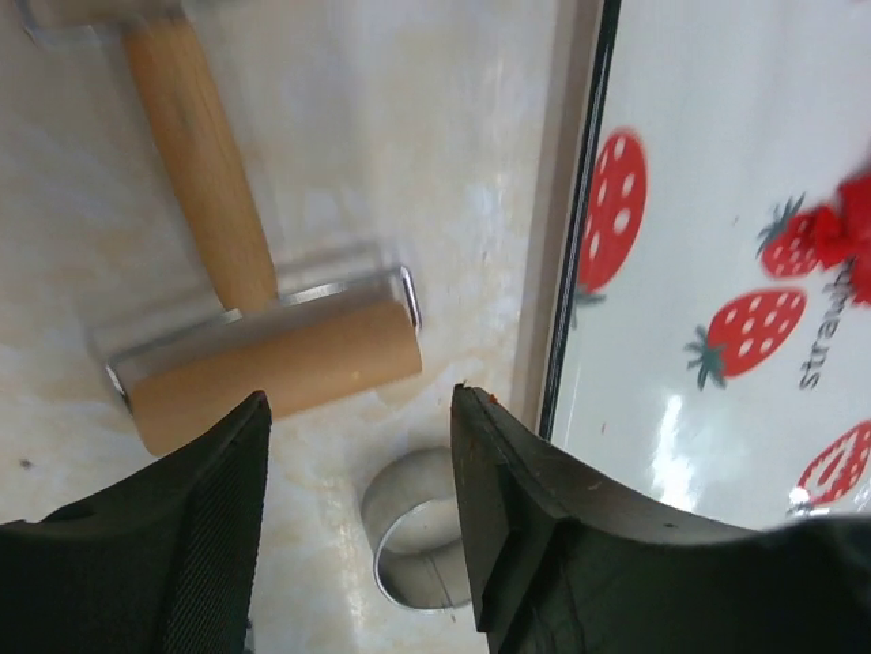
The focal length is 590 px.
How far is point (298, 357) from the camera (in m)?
0.21
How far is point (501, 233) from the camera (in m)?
0.24
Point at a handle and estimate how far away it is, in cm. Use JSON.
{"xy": [165, 51], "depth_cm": 16.4}
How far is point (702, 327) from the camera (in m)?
0.28
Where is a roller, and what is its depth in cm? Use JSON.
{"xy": [317, 344], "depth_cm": 21.7}
